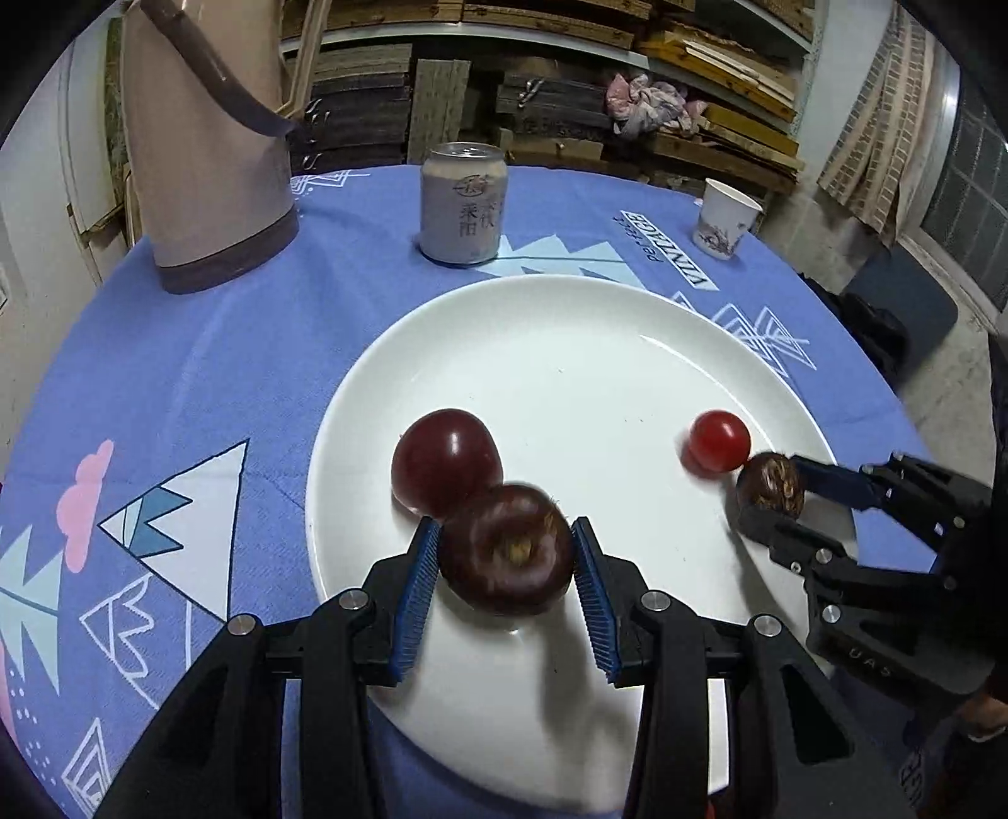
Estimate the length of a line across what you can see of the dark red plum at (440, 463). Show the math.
Physical size ≈ 4.0 cm
Edge pixels: (393, 494), (489, 432)
Size in pixels = √((489 - 393)² + (494 - 432)²) = 114 px
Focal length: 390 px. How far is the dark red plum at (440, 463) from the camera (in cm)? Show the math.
Distance from the camera = focal length × physical size / size in pixels = 390 × 4.0 / 114 = 13.7 cm
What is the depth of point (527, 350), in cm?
20.7
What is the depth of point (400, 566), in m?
0.089
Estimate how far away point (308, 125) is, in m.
0.801
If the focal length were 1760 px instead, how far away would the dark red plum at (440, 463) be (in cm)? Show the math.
Distance from the camera = focal length × physical size / size in pixels = 1760 × 4.0 / 114 = 61.8 cm
